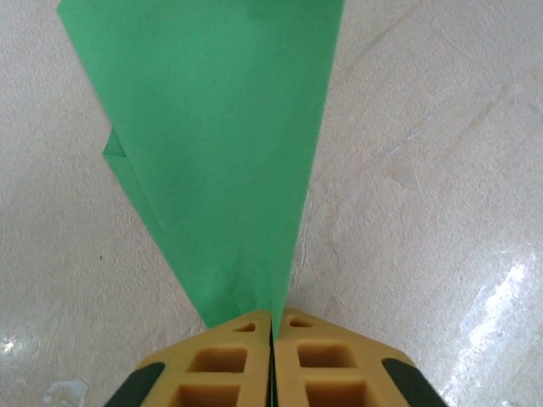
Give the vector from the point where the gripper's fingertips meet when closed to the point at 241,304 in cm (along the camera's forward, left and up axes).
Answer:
(1.1, 0.9, 0.1)

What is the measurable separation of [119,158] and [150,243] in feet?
0.11

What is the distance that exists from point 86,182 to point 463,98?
136mm

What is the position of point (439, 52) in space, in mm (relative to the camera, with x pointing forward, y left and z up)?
(115, -60, 52)

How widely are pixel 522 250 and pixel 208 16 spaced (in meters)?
0.14

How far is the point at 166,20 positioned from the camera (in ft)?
0.42

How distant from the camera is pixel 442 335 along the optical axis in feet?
0.32

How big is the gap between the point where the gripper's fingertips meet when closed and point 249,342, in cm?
2.3

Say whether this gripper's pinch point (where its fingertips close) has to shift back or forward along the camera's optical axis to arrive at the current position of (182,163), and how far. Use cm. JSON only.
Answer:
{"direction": "forward", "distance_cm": 2.3}

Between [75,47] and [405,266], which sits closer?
[405,266]

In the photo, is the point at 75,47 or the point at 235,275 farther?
the point at 75,47

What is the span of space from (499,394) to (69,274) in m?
0.14

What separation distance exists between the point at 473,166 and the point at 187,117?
9.8 cm

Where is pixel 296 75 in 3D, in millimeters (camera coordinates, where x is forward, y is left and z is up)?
(119, -10, 46)

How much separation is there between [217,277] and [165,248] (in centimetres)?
2.1

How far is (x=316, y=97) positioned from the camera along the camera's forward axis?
4.60 inches

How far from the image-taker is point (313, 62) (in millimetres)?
119

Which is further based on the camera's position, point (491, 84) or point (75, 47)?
point (75, 47)

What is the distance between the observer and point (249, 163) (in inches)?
4.50

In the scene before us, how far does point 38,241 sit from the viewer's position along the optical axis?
0.12 meters

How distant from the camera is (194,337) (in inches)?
2.91

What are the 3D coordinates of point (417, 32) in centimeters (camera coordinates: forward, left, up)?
(11.7, -5.4, 6.0)

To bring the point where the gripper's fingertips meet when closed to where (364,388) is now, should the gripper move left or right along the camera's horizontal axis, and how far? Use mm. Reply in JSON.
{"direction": "right", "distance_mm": 16}

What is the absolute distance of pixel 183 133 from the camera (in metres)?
0.12

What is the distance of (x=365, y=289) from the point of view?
0.337 ft
